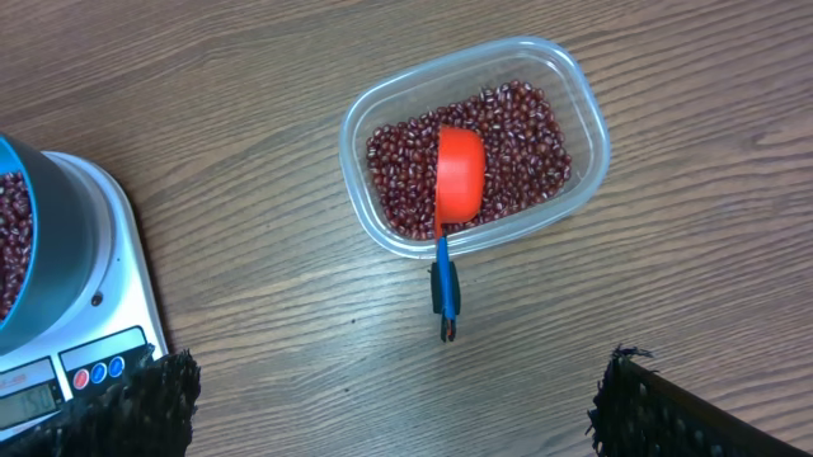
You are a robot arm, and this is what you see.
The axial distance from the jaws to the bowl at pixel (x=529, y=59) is 8.5 inches.
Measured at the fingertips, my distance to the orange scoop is 7.0 inches.
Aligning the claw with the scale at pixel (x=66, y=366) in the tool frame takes 9.9 inches left and 5.9 inches down.
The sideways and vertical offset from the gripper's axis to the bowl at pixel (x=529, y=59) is 3.2 inches right and 2.3 inches up.
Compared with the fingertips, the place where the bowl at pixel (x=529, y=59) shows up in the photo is higher.
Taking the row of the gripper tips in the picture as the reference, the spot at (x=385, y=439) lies below it.
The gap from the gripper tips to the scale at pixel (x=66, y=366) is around 13.2 inches.
